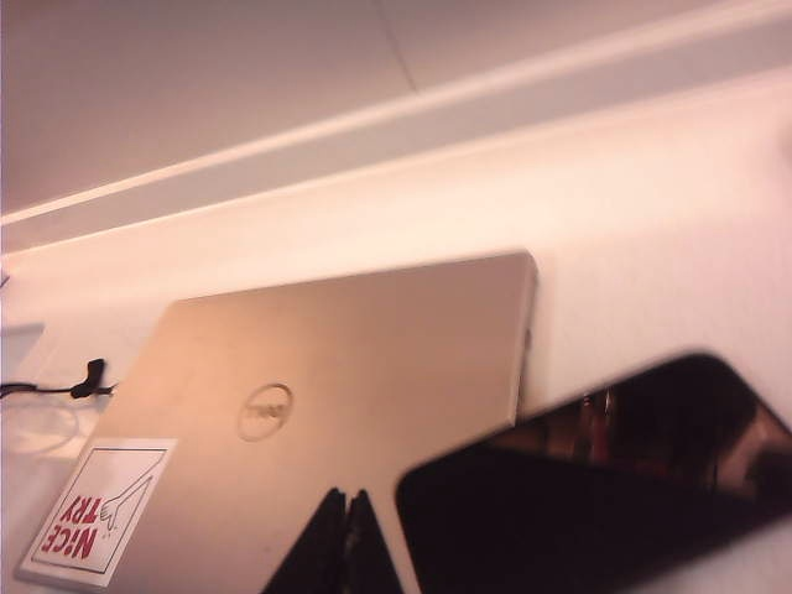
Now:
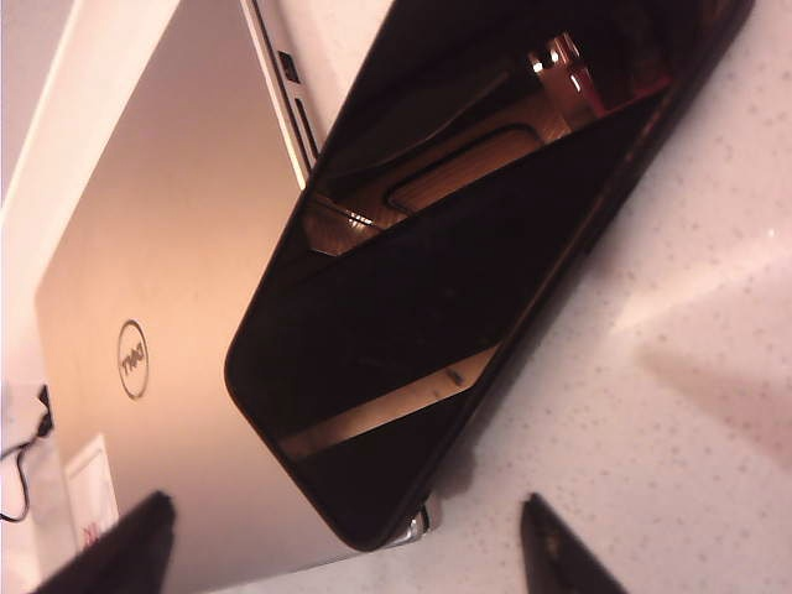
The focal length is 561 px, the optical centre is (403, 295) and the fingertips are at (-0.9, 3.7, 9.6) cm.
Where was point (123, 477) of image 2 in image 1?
[177, 484]
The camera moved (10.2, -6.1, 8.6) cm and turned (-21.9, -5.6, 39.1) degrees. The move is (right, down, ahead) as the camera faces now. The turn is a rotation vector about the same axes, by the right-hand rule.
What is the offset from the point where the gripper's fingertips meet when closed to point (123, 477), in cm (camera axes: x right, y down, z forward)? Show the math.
Match in image 1: (177, 484)
Lens distortion: small
Without the rotation = (177, 484) rotated by (21.9, 5.6, -39.1) degrees = (335, 347)
Parallax in x = 335 - 123 = 212 px
Pixels from centre = 335 - 403 = -68 px
Depth = (focal length * move right - pixels from centre * move ahead) / parallax = (561 * 10.2 - (-68) * 8.6) / 212 = (5722.2 - (-584.8)) / 212 = 6307 / 212 = 29.8 cm
Right of the camera = (x - centre x) * depth / focal length = (123 - 403) * 29.8 / 561 = -14.9 cm
Down from the camera = (y - centre y) * depth / focal length = (477 - 295) * 29.8 / 561 = 9.7 cm
From the fingertips = (right, down, depth) - fingertips = (-14.9, 9.7, 29.8) - (-0.9, 3.7, 9.6) = (-14.0, 6.0, 20.2) cm
If I closed now, would that point be between the fingertips? no
